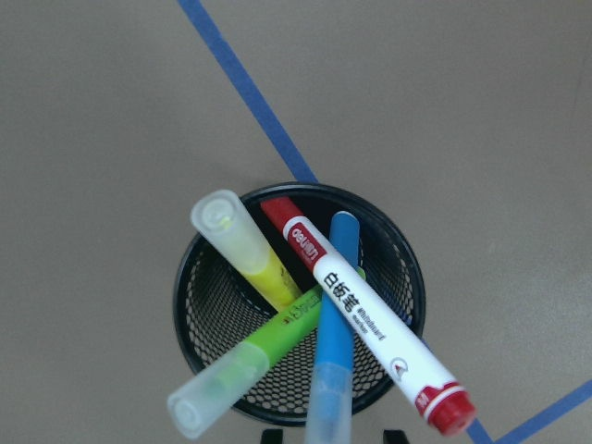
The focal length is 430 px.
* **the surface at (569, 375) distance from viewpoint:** 25.8 cm
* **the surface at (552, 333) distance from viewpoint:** 25.4 cm
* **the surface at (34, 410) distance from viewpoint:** 25.3 cm
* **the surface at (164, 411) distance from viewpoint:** 25.5 cm
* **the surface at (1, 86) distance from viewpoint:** 23.0 cm
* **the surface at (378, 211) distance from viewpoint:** 14.7 cm
